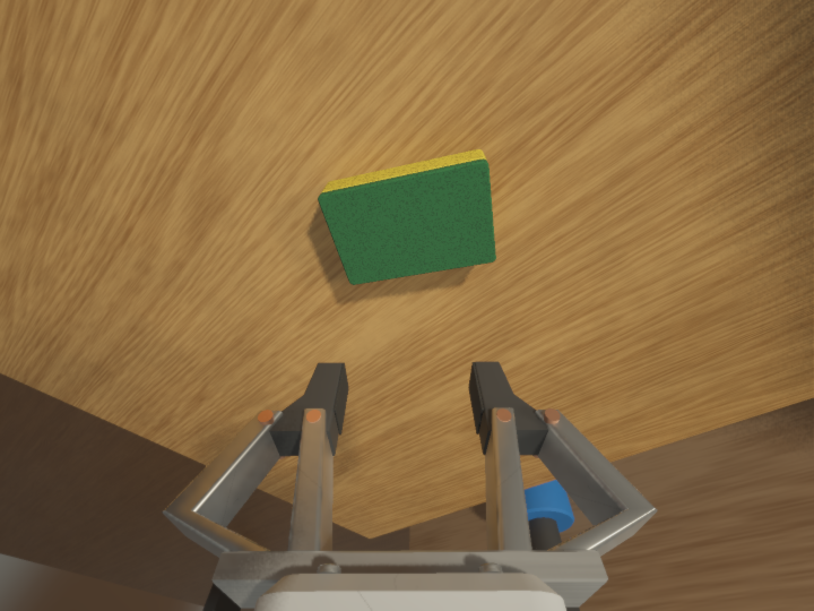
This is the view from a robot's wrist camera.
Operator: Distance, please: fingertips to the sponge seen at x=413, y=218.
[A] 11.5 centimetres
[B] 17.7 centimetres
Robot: A
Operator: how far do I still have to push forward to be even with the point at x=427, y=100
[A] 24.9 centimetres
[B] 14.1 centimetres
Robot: B
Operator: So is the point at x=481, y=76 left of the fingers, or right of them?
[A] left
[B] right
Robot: B
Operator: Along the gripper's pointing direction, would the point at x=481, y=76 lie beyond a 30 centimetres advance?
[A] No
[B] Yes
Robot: A
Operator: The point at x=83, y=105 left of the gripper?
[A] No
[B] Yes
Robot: B
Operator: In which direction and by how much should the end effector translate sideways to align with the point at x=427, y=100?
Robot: Right 1.2 centimetres
